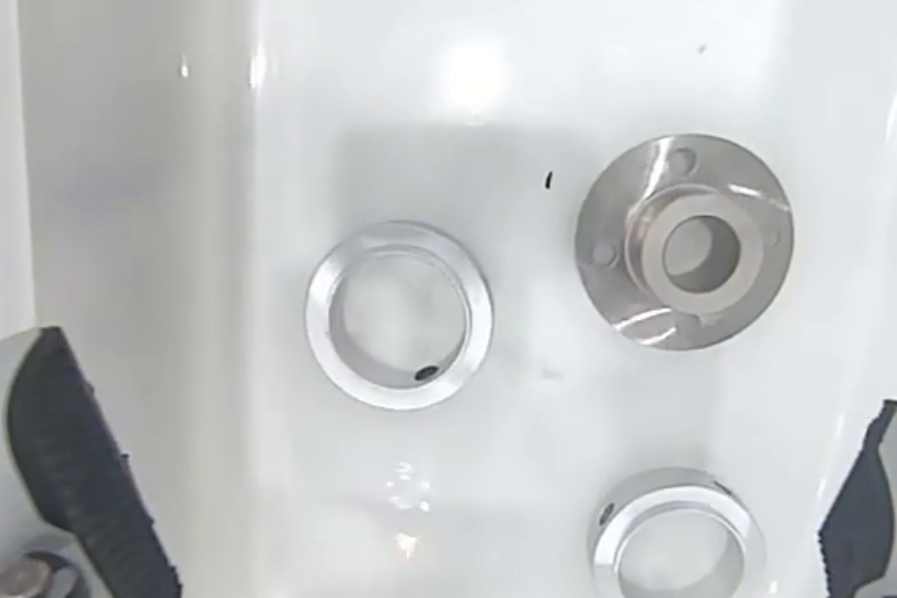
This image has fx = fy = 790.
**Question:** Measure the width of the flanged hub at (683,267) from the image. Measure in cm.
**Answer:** 5.4 centimetres

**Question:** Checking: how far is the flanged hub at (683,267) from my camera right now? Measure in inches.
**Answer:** 7.6 inches

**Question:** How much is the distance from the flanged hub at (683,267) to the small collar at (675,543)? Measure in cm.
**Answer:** 8.5 centimetres

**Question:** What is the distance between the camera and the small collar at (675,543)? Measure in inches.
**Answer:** 9.1 inches

